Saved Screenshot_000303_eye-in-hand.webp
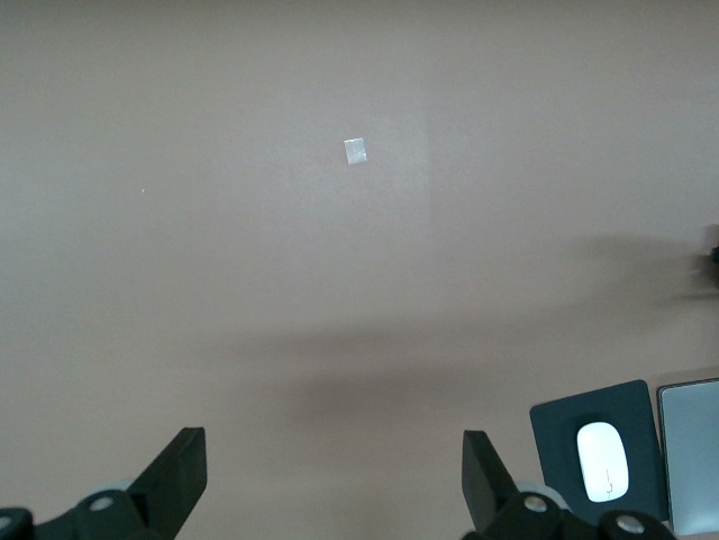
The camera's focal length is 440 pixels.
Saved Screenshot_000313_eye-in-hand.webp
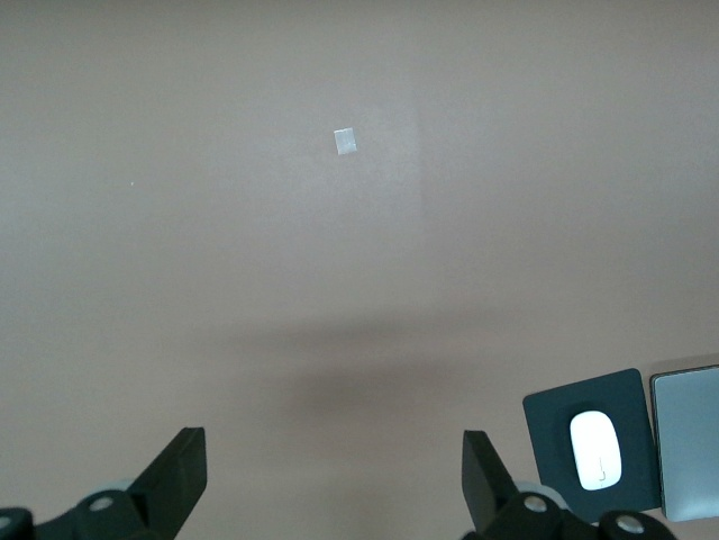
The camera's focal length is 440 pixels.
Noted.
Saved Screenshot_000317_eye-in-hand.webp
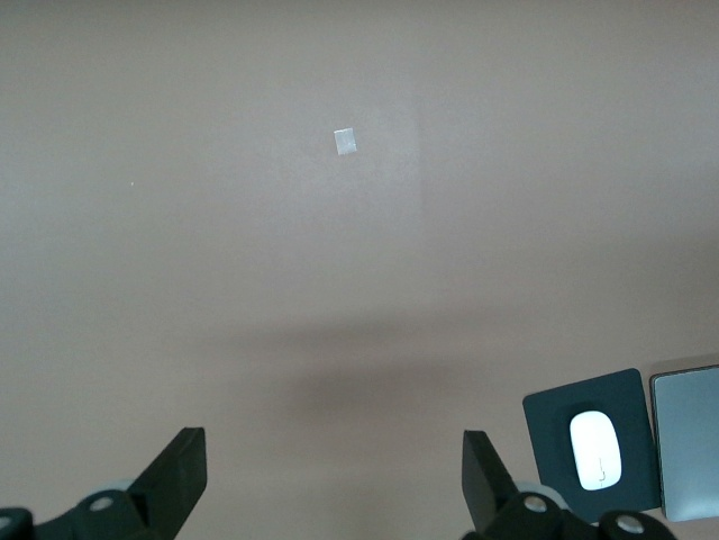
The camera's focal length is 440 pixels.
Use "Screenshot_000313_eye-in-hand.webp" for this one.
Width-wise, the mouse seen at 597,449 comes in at 60 mm.
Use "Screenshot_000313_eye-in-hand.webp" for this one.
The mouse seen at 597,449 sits 573 mm from the camera.
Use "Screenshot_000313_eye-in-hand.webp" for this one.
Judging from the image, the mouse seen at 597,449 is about 110 mm long.
